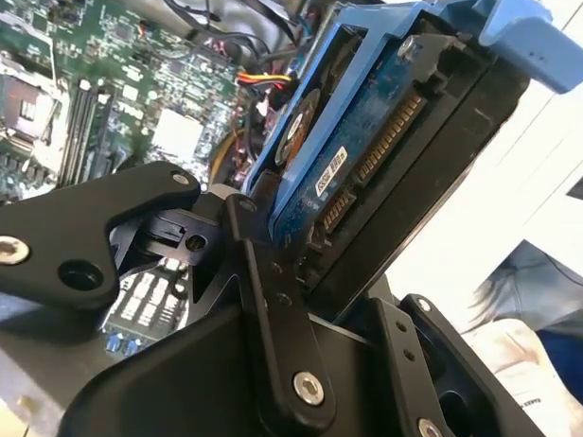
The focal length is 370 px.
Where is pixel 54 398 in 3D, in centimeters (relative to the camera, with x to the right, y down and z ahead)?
(-3.4, 2.6, 5.3)

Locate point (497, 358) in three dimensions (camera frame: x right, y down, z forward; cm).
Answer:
(47.6, 32.5, 85.5)

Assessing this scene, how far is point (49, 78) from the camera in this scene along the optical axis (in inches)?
15.18

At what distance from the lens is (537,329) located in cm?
89.0

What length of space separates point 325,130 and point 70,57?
1.236ft

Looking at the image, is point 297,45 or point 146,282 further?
point 146,282

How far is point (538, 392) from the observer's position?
0.787m

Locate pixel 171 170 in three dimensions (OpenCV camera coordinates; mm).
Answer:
(-33, -13, 103)

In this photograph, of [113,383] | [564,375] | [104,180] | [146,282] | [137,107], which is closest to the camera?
[113,383]

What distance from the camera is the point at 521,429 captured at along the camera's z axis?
8.1 centimetres

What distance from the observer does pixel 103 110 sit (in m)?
0.401

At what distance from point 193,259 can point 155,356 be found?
4.6cm

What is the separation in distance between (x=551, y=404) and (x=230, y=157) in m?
0.849

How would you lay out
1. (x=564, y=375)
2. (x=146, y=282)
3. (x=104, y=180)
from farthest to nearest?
(x=564, y=375) > (x=146, y=282) > (x=104, y=180)

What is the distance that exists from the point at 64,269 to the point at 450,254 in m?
0.523

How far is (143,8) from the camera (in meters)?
0.361

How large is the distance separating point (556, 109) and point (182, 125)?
41.6 centimetres

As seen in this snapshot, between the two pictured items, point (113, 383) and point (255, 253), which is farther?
point (255, 253)

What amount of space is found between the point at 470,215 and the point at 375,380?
0.460m

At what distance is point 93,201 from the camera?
0.263 feet

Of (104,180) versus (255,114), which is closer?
(104,180)

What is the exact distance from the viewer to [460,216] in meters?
0.485

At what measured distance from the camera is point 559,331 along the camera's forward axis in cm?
87.5
